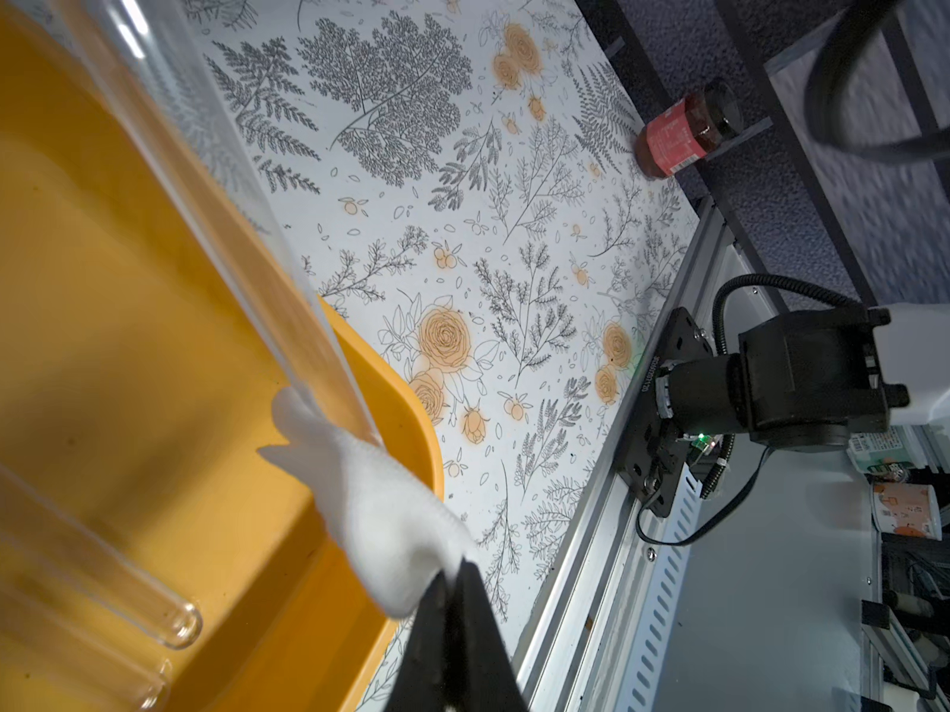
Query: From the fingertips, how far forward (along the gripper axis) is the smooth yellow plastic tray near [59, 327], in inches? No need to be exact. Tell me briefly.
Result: Close to 3 in.
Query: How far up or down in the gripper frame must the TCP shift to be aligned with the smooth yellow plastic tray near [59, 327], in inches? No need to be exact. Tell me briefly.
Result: Looks like 1 in up.
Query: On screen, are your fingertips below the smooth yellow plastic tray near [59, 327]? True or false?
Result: True.
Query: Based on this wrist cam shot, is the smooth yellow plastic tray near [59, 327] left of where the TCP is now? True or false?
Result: True.
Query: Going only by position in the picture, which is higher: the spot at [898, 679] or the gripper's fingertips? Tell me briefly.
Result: In the picture, the gripper's fingertips appear higher than the spot at [898, 679].
